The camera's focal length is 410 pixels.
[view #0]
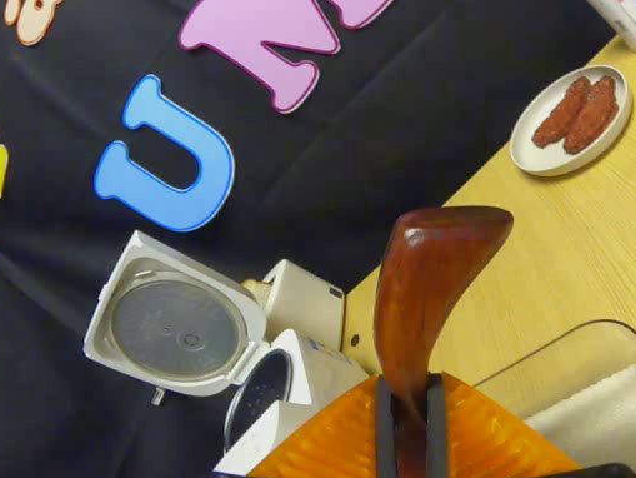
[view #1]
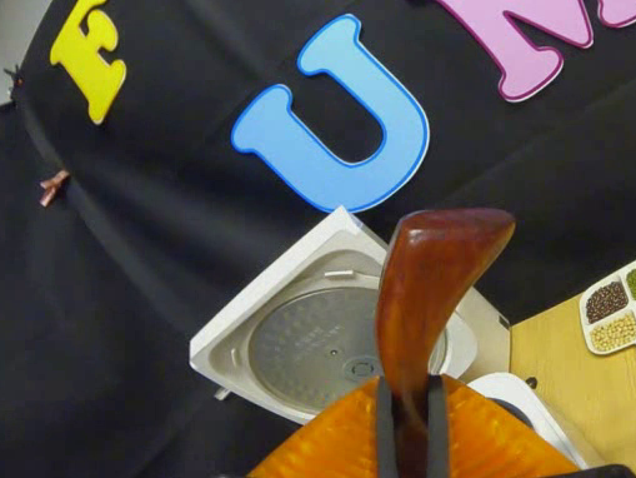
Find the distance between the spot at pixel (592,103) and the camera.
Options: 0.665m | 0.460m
0.460m
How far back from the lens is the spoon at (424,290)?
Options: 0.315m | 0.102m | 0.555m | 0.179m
0.102m
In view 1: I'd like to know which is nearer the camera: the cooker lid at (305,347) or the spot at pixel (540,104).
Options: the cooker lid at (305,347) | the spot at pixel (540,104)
the cooker lid at (305,347)
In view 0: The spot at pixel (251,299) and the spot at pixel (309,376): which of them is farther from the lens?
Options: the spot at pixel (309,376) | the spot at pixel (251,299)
the spot at pixel (251,299)
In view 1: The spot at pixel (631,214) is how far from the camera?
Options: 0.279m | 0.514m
0.514m
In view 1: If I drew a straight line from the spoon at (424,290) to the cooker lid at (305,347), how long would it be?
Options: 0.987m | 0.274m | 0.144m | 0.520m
0.274m
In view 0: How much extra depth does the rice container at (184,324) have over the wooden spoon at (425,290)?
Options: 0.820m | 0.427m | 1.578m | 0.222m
0.427m
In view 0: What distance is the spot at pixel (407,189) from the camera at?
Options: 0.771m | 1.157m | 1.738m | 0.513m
0.771m
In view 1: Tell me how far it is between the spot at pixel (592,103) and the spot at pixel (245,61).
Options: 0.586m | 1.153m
0.586m
